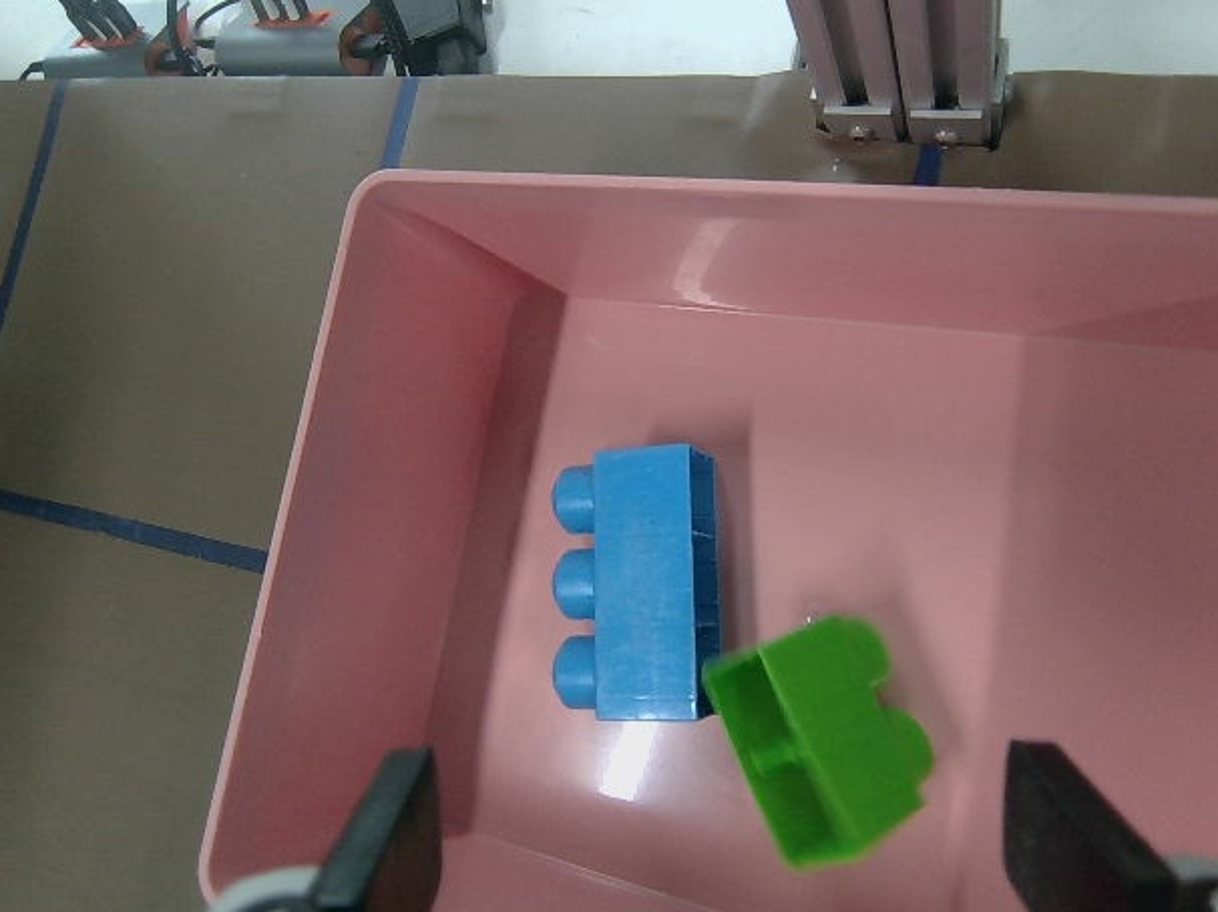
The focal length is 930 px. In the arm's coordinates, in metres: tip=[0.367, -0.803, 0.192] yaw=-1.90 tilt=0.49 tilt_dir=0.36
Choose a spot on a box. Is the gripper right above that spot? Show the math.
Box: at (989, 414)
Spot straight below the gripper: (837, 724)
Error right in the picture ≈ 0.056 m
Error up in the picture ≈ 0.102 m
Picture right, in the arm's axes = (cos(yaw), sin(yaw)) = (cos(-1.90), sin(-1.90)) = (-0.323, -0.946)
Picture up, in the arm's axes = (-sin(yaw), cos(yaw)) = (0.946, -0.323)
Move = error right · picture right + error up · picture up = 0.056 · (-0.323, -0.946) + 0.102 · (0.946, -0.323) = (0.078, -0.086) m
Goal = tip + move = (0.367, -0.803) + (0.078, -0.086) = (0.445, -0.889) m
Distance to move = √(0.078² + (-0.086)²) = 0.116 m
Lined up (within 0.02 m)? 0.116 ≥ 0.02, so no
